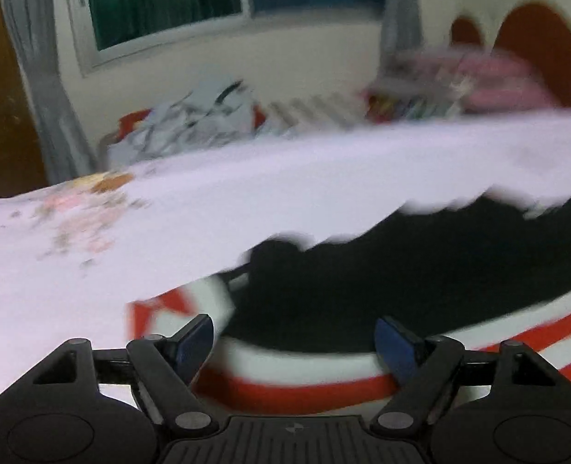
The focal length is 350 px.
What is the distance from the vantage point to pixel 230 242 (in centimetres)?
28.8

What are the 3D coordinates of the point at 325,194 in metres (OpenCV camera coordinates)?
(0.039, -0.036, 0.333)

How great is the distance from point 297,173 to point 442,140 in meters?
0.21

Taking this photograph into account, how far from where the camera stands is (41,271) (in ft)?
0.91

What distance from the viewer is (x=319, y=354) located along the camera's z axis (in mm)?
191

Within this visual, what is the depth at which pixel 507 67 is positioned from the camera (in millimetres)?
930

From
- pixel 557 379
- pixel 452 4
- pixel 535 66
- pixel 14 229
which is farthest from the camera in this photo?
pixel 452 4

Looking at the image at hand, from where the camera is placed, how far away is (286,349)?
19.5 centimetres

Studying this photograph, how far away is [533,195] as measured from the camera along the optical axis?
29.7 centimetres

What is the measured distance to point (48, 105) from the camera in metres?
1.34

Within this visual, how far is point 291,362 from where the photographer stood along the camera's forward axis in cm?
18.8

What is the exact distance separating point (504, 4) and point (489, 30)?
0.604 ft

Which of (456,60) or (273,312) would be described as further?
(456,60)

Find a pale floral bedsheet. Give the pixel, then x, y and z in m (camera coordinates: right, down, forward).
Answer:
[41,251], at (-0.258, 0.020, 0.300)

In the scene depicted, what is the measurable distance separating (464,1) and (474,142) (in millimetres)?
1788

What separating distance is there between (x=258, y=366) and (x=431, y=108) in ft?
3.61

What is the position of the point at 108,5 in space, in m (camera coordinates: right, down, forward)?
(-0.919, -1.164, 1.323)
